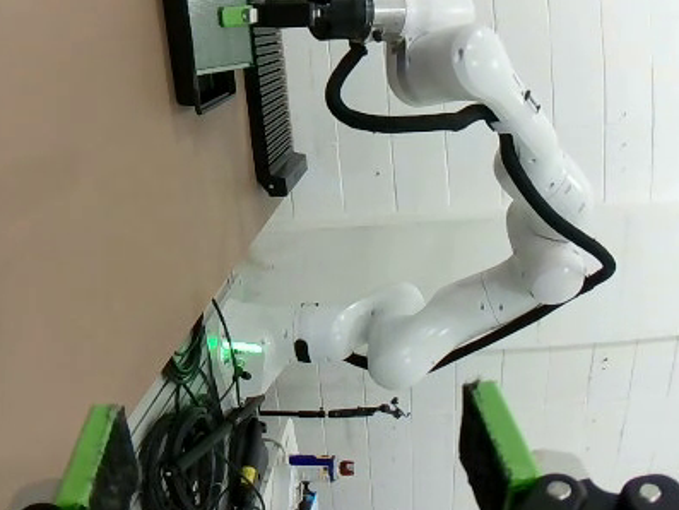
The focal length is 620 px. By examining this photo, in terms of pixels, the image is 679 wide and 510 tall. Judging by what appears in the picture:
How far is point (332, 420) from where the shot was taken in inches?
102.27

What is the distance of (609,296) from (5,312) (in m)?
2.116

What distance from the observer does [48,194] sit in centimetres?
41.5

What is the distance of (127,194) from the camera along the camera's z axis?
21.15 inches

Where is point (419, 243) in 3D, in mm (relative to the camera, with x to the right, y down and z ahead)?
(282, -37, 2154)

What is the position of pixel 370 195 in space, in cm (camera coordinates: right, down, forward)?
(11.1, -20.9, 219.6)

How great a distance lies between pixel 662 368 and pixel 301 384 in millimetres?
1486

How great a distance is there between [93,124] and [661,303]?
2137 mm

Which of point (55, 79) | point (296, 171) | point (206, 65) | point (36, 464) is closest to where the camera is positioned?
point (36, 464)

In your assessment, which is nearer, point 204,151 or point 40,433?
point 40,433

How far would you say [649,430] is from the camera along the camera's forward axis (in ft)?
7.717

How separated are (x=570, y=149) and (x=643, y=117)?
0.297 m

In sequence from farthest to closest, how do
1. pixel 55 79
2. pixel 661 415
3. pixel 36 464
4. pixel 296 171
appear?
1. pixel 661 415
2. pixel 296 171
3. pixel 55 79
4. pixel 36 464

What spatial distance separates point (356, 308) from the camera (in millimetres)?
1168

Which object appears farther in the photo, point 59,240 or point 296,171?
point 296,171

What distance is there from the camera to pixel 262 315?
1161 millimetres

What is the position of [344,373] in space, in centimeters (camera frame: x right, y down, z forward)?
(2.3, 48.3, 248.2)

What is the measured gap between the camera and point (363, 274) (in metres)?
2.220

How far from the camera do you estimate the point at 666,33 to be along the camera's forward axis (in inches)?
72.49

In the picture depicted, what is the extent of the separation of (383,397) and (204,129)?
195.2cm

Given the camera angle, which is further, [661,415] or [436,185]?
[661,415]

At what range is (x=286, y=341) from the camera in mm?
1137

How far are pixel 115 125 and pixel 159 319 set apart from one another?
7.88 inches
